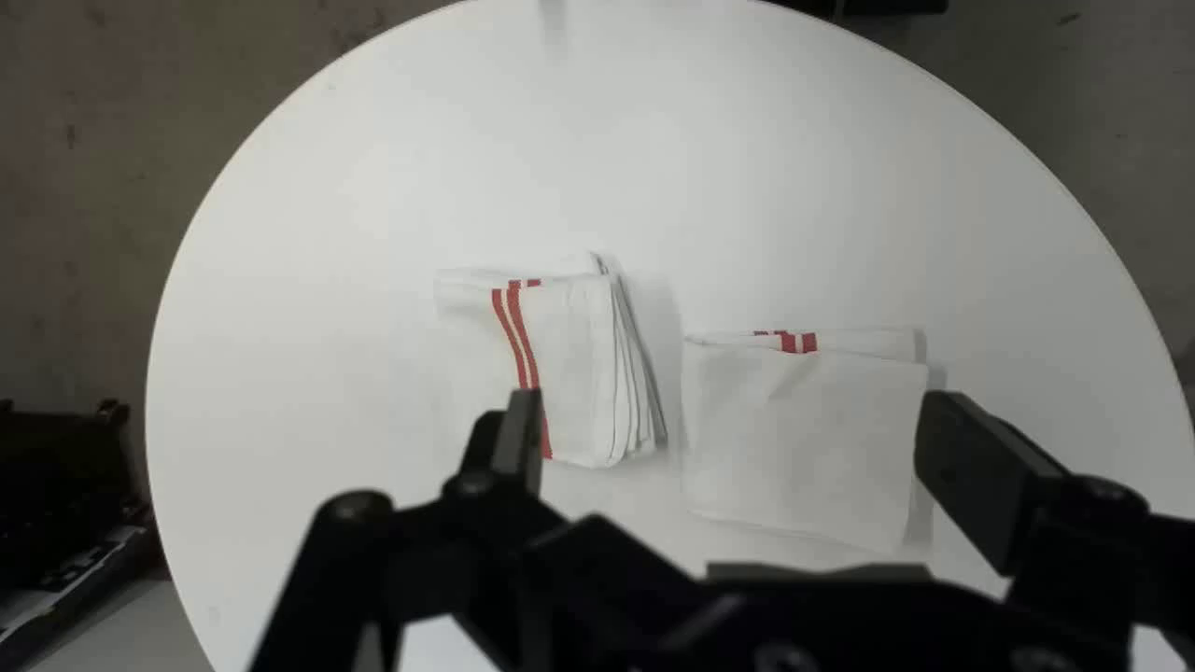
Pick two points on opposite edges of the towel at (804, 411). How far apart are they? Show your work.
Real size ≈ 15.6 cm
Edges: (803, 534), (805, 331)
Apparent size = √((805 - 803)² + (534 - 331)²) = 203 px
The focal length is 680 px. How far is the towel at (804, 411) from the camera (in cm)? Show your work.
Distance = focal length × real size / apparent size = 680 × 15.6 / 203 = 52.3 cm
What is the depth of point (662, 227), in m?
0.506
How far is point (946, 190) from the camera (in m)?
0.452
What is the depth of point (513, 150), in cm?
52.4
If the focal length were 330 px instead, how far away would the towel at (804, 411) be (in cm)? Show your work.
Distance = focal length × real size / apparent size = 330 × 15.6 / 203 = 25.4 cm
